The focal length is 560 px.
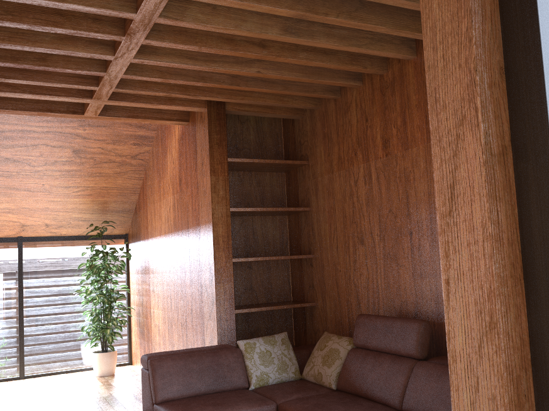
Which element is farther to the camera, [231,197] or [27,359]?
[27,359]

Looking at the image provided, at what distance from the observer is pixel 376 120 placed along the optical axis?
12.1 feet

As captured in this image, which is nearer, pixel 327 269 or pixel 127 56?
pixel 127 56

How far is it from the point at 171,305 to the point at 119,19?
290 centimetres

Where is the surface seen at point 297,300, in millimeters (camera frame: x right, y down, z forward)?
(196, 803, 4682)

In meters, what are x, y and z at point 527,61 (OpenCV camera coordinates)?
(0.34, -0.19, 0.75)

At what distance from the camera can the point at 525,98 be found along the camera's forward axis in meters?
0.75

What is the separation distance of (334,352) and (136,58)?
7.05 feet

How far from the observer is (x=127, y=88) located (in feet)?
12.1

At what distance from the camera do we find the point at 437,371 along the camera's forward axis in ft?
9.05

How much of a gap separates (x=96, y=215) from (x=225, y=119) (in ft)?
9.08

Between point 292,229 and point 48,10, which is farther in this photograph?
point 292,229

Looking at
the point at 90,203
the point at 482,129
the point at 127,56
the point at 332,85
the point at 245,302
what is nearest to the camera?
the point at 482,129

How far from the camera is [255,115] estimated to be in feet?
14.6

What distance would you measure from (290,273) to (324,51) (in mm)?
2077

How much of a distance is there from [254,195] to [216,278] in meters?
0.95

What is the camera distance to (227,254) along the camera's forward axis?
13.5 feet

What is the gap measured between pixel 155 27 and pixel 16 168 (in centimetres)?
316

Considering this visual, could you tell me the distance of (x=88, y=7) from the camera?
2.52 m

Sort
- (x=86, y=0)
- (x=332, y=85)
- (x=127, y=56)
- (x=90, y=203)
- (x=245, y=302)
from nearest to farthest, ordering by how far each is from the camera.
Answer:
1. (x=86, y=0)
2. (x=127, y=56)
3. (x=332, y=85)
4. (x=245, y=302)
5. (x=90, y=203)

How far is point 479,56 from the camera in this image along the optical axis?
0.76 metres

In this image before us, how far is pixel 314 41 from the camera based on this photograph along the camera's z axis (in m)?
3.03

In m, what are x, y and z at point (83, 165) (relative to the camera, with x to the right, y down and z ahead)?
(-1.91, -0.40, 5.63)
